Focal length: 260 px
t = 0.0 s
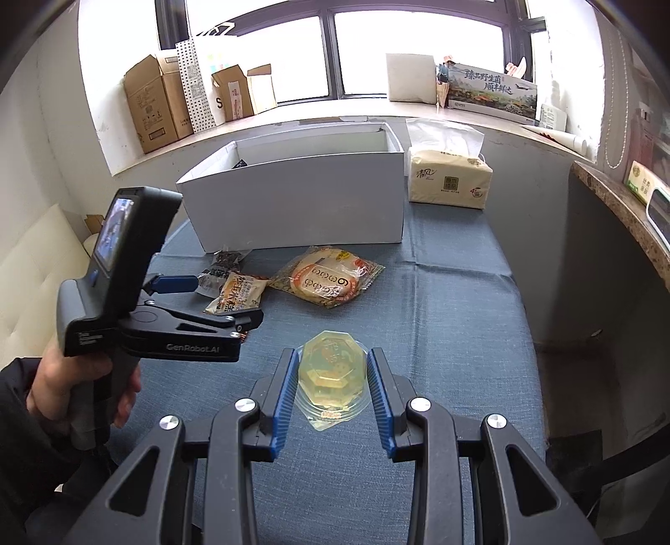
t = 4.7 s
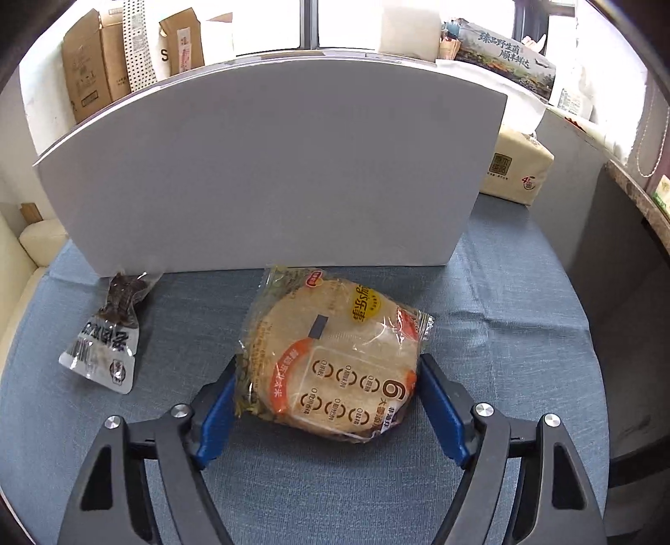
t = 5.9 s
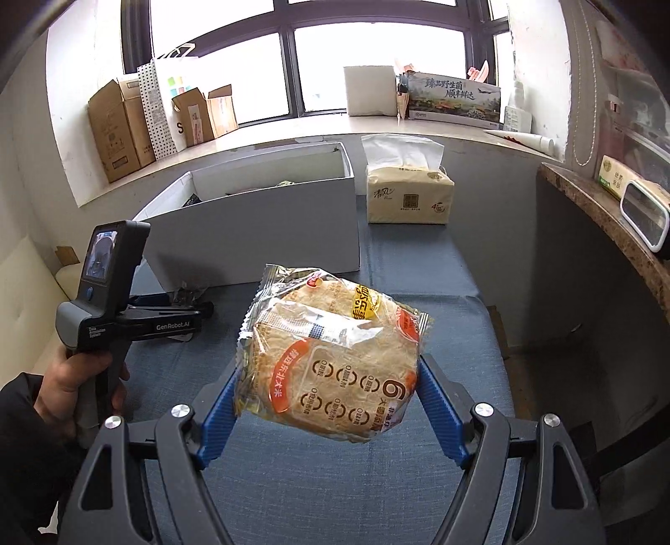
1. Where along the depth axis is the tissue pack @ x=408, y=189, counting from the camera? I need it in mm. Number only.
351
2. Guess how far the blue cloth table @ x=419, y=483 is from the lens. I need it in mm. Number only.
141
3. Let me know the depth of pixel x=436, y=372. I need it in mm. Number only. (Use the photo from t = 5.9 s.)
98
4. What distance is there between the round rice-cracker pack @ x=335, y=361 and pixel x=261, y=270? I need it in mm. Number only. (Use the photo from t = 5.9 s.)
232
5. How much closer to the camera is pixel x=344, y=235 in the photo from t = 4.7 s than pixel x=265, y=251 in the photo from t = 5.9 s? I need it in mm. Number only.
150
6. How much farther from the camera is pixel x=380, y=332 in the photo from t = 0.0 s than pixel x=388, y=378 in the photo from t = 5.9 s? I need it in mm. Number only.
132
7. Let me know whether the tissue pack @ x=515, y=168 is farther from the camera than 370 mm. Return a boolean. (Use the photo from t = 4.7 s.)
False
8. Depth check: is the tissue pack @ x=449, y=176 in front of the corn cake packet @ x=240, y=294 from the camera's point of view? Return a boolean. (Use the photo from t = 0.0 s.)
False
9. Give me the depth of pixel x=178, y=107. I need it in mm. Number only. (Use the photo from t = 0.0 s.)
624
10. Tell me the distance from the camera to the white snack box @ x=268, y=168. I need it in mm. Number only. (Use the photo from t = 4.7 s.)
105
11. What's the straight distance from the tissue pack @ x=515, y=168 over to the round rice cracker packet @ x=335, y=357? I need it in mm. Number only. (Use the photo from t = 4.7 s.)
262
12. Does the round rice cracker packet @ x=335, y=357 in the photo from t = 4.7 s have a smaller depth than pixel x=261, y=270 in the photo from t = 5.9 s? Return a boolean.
True
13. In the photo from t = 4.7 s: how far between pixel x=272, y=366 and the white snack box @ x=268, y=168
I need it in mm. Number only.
86
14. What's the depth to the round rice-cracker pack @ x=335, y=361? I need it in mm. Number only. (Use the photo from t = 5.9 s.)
101
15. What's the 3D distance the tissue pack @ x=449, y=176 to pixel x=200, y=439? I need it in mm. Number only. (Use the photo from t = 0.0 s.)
421
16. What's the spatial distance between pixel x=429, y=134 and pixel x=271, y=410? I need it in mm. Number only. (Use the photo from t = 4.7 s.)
134
